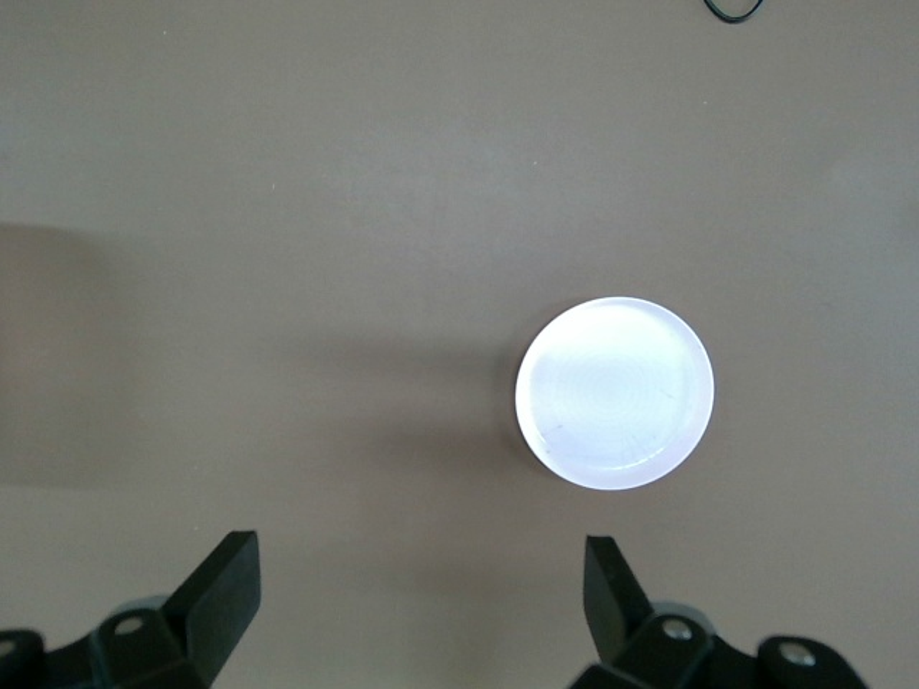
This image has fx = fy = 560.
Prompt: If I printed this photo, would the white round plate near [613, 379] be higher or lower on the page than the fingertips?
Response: higher

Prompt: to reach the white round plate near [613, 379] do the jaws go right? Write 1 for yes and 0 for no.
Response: 1

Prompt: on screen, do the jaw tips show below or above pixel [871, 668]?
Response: above

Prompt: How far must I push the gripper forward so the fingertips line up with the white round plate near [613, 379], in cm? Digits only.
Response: 36.1

